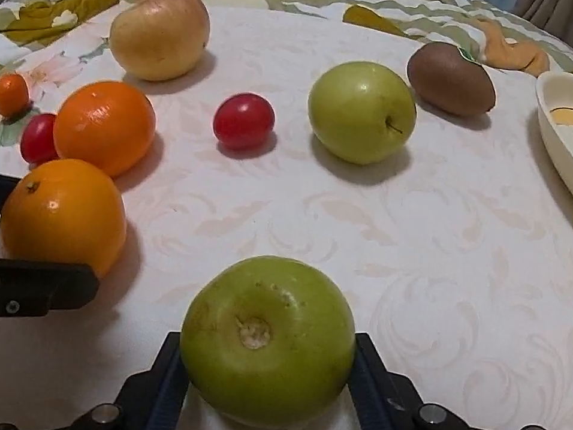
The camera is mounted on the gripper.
1. Would you say the green apple seen at [266, 348] is wider than 0.1 m?
no
2. Planning a pinch grasp on the red cherry tomato seen at [243, 123]: how wide is it, in meters? A rough figure will do. Leave out the unit.
0.03
